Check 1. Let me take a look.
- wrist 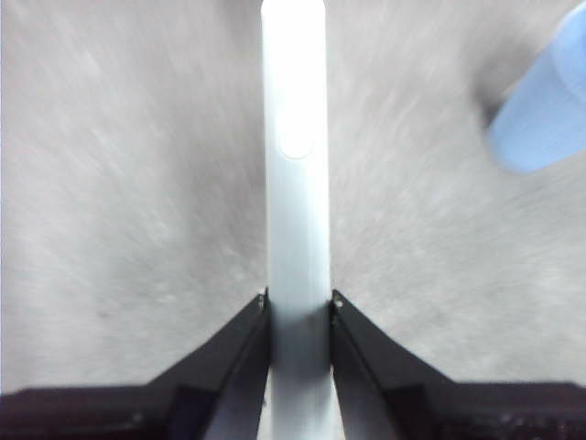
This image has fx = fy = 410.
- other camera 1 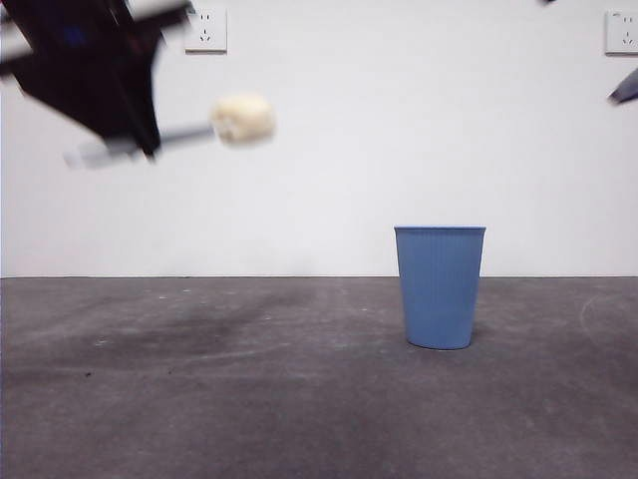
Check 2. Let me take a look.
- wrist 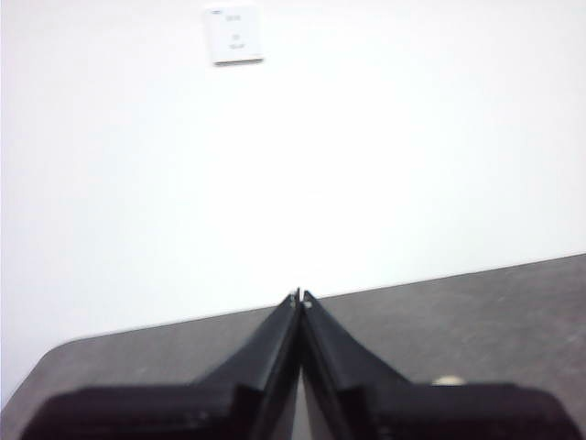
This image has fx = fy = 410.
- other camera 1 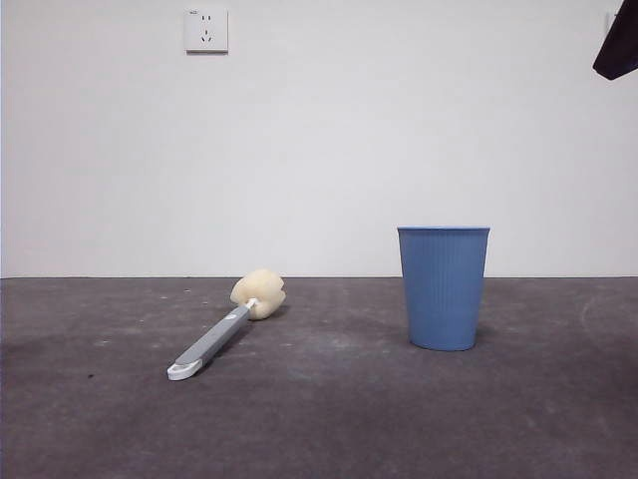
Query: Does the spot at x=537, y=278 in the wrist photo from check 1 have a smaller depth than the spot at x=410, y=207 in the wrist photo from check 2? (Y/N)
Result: Y
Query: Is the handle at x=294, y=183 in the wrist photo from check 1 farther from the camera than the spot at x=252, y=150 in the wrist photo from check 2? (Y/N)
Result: N
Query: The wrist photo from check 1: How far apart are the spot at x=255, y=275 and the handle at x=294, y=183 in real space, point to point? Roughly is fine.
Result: 20cm
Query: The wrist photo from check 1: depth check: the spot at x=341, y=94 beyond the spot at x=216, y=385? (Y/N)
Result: Y
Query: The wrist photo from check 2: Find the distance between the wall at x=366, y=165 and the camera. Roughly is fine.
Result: 79cm
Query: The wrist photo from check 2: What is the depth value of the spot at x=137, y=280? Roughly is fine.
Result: 76cm
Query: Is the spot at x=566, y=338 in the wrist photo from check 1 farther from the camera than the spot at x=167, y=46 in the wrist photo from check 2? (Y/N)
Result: N
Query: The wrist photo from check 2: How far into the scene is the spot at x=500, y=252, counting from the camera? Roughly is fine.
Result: 89cm
